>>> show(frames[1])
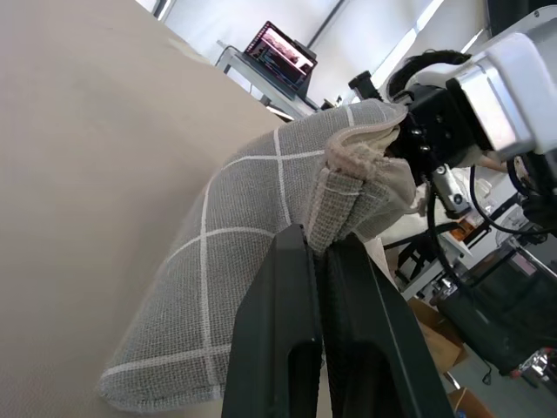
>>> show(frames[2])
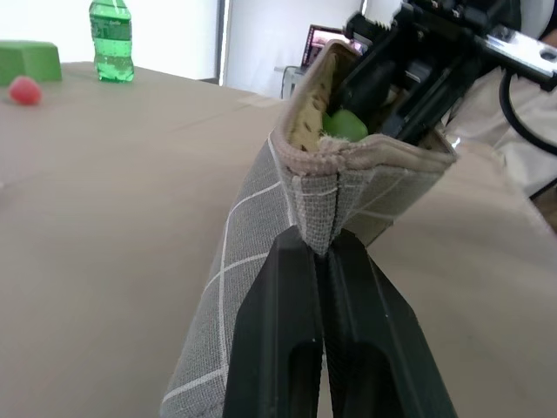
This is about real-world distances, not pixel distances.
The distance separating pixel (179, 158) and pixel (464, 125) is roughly seventy-six centimetres.
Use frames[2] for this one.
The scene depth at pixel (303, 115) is eleven centimetres.
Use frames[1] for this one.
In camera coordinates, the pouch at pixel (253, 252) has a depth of twelve centimetres.
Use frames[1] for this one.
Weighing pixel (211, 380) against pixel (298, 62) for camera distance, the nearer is pixel (211, 380).
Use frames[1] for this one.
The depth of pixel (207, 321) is ten centimetres.
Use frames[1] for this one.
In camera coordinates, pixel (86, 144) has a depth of nineteen centimetres.
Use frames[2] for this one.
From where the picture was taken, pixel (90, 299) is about sixteen centimetres away.
